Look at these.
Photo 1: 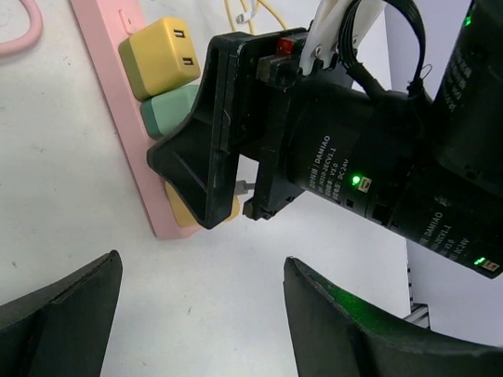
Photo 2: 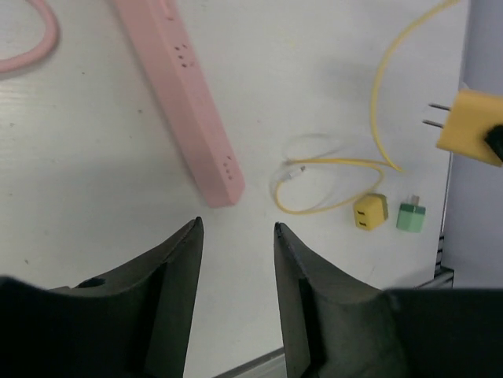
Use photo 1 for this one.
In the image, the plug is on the left.
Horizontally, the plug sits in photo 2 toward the right.
